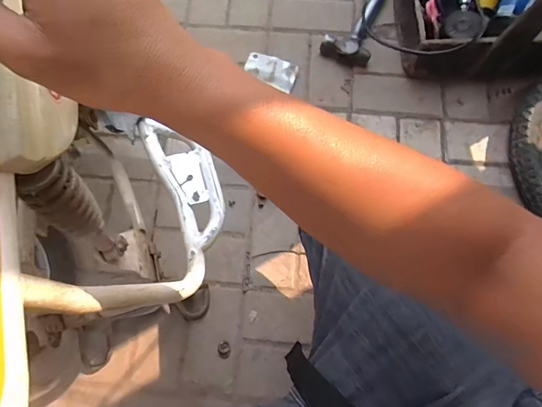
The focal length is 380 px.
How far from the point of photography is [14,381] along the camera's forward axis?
0.188 metres

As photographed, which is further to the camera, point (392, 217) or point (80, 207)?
point (80, 207)

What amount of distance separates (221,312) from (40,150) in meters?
0.524

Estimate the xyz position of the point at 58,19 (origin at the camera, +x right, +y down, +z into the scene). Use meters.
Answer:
(-0.087, -0.075, 0.151)

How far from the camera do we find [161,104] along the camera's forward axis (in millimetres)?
190

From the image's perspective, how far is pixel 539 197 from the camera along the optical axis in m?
0.744

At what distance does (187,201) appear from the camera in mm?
486

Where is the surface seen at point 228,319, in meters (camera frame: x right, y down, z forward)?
(-0.081, 0.219, 0.713)

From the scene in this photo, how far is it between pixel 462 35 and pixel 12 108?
2.648 feet

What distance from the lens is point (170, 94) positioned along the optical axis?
0.186 metres

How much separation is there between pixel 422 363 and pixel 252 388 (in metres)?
0.387

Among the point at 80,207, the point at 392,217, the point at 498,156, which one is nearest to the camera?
the point at 392,217

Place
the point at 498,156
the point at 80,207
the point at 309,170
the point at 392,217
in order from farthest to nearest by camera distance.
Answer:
the point at 498,156 > the point at 80,207 > the point at 392,217 > the point at 309,170

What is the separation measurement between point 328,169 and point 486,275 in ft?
0.374

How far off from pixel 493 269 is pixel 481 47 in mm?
703

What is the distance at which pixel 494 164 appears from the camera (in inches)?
32.61

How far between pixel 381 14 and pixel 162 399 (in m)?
0.948

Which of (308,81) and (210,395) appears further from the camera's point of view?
(308,81)

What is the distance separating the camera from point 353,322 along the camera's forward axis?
428mm

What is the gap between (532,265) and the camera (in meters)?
0.217

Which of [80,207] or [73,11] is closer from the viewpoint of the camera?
[73,11]

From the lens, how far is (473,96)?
82.7cm

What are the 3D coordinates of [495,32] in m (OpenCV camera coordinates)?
(0.448, -0.342, 0.791)
